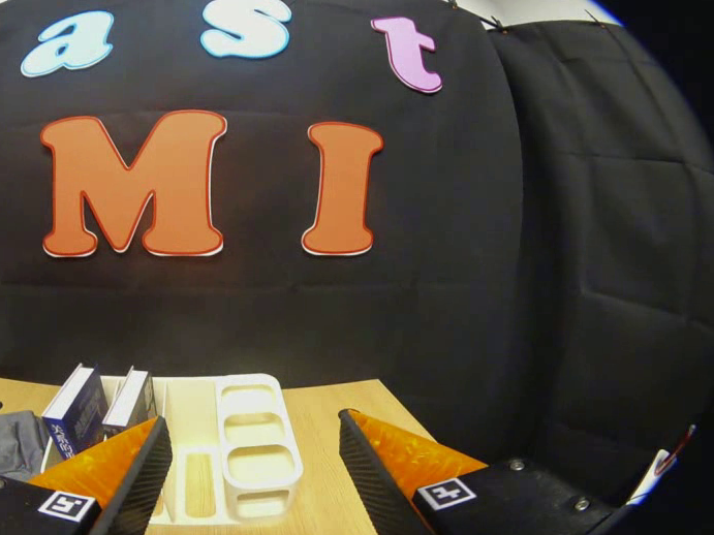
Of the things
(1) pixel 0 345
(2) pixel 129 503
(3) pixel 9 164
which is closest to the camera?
(2) pixel 129 503

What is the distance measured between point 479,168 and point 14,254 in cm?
105.0

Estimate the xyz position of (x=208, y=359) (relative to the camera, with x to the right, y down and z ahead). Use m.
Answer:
(-0.301, 0.223, 0.615)

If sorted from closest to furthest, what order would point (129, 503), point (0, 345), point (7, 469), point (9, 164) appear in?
point (129, 503), point (7, 469), point (9, 164), point (0, 345)

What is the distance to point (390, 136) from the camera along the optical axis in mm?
626

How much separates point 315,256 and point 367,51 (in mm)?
515

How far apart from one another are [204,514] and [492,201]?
94.3 cm

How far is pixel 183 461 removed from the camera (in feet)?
1.369

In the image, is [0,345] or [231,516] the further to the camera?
[0,345]

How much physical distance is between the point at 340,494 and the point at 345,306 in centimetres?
42.3

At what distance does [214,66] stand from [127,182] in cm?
28.8

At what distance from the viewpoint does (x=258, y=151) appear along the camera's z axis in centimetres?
52.3

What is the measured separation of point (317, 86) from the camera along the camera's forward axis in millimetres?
537

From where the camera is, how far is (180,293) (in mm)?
546

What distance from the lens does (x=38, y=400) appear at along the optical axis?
0.419m

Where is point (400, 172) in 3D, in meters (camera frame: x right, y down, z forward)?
(0.100, -0.215, 0.656)

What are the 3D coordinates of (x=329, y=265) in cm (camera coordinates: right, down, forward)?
(-5.5, -0.3, 65.1)

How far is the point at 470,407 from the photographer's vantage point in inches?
37.46

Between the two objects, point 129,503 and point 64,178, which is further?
point 64,178

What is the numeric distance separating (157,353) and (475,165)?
875mm

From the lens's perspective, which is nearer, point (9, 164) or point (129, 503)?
point (129, 503)

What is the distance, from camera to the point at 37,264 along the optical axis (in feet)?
1.310

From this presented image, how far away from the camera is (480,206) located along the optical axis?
2.561 ft
